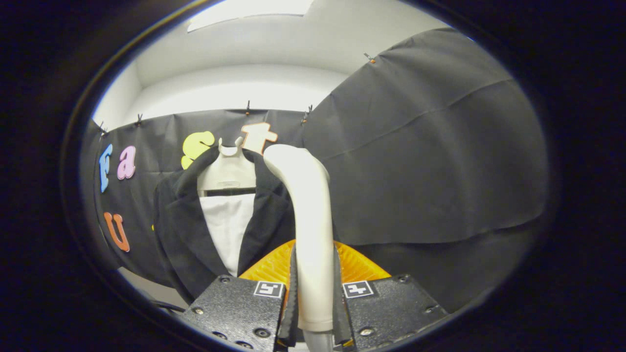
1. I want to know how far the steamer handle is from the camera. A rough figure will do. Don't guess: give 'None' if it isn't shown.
About 0.12 m.
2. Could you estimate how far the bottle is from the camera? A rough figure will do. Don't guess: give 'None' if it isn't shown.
None
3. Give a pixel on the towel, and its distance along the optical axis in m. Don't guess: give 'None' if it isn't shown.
None
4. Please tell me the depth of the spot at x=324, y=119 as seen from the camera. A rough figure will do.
About 0.71 m.
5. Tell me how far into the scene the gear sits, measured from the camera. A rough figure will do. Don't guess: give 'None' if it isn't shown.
None
